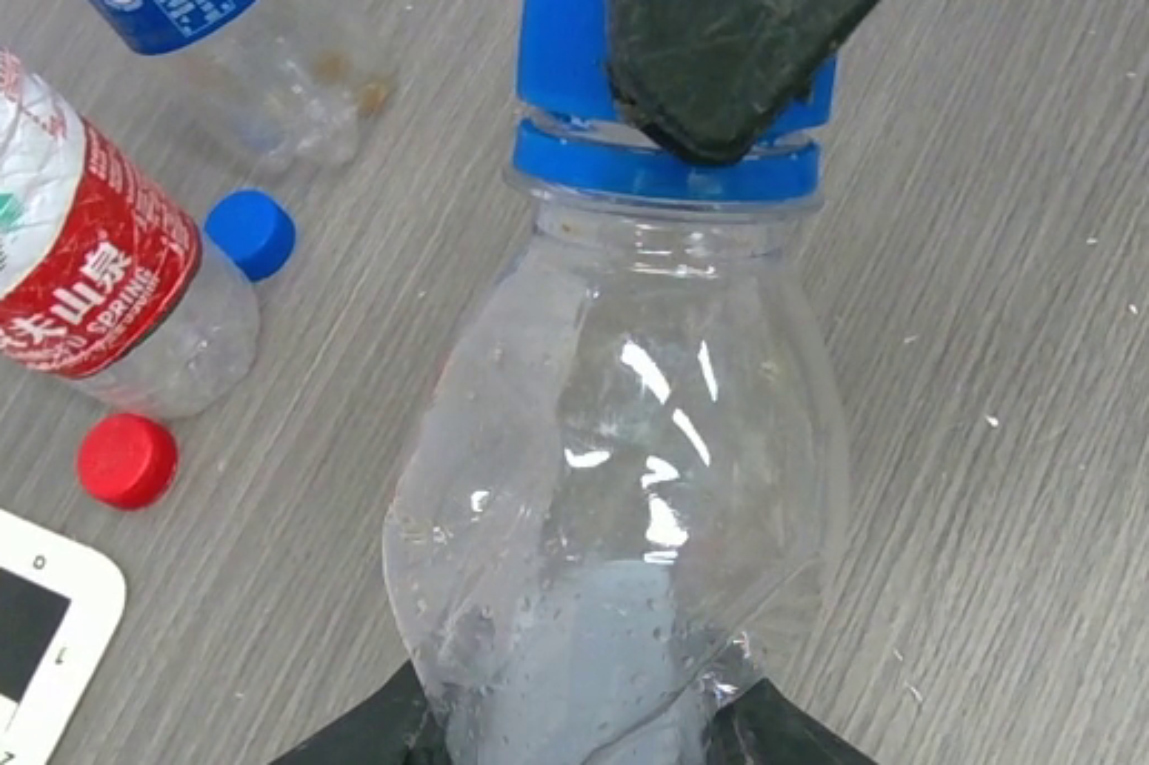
After rotating the image 180 degrees, would the blue round plastic screw cap @ (247,221) be shown higher than the red cap @ (130,452)?
no
Is there more horizontal room between the red cap @ (130,452) and the left edge of the photo than between it and the right edge?
no
Facing the same way as the lens, would the red cap @ (130,452) be off to your left or right?
left
